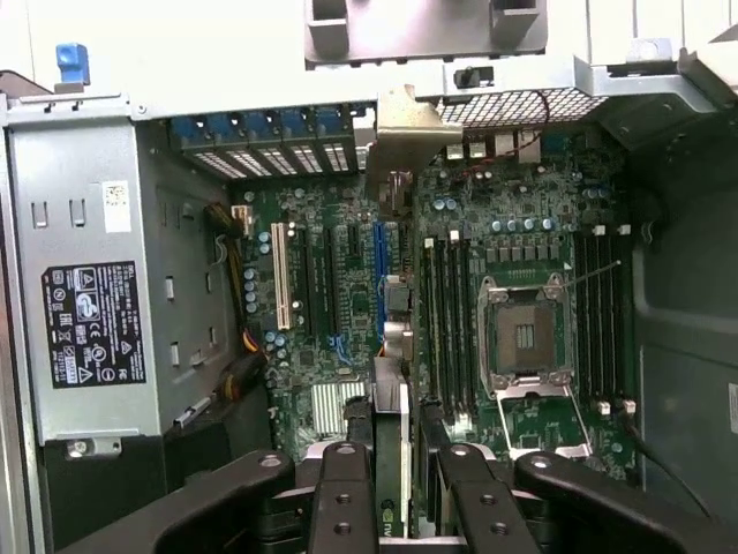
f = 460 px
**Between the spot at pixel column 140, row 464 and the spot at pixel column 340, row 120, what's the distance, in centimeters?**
21.9 cm

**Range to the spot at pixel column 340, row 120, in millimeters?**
264 mm

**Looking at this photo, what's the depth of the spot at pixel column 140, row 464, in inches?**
9.4 in

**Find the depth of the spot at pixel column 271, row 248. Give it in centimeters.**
37.5 cm

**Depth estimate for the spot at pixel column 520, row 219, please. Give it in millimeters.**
374 mm

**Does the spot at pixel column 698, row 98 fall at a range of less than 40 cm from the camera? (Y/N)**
Y

